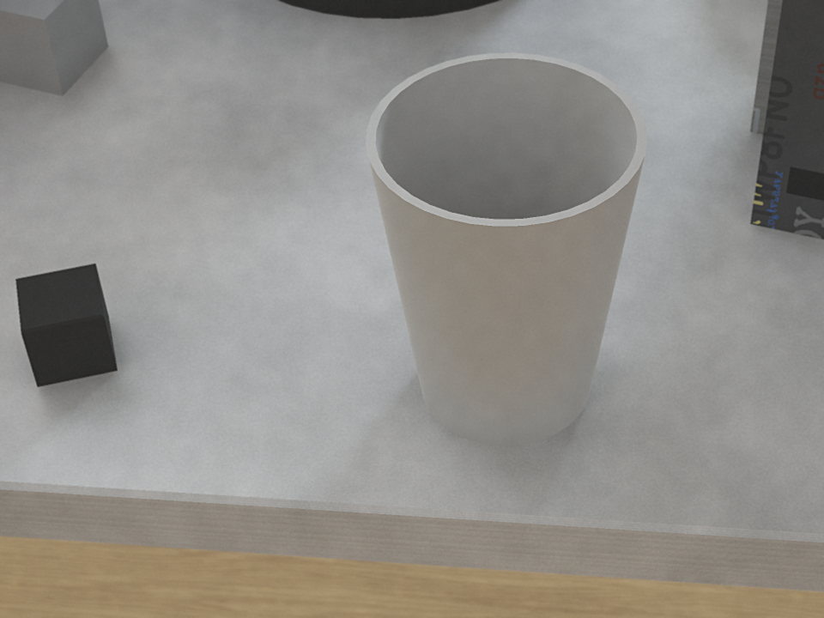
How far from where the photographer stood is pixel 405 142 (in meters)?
0.503

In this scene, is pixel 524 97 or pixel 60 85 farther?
pixel 60 85

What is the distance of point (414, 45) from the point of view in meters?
0.701

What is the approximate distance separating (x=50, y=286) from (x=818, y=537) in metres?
0.275

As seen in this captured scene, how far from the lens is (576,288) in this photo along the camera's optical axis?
475 millimetres

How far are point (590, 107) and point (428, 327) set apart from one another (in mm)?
87

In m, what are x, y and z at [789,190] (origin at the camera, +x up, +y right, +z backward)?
(0.044, 0.141, -0.587)

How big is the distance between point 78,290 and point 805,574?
265 mm

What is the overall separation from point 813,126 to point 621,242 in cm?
12.3

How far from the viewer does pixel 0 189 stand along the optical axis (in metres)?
0.639

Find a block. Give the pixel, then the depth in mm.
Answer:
(65, 324), 540 mm

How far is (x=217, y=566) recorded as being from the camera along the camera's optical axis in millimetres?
1619

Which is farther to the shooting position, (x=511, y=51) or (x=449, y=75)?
(x=511, y=51)

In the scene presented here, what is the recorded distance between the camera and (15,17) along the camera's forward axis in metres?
0.662

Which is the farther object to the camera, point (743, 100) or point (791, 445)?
point (743, 100)

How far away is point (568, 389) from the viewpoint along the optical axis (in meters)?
0.516

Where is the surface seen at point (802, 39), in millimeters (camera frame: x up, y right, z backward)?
(93, 135, -541)

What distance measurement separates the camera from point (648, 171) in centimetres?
63.1
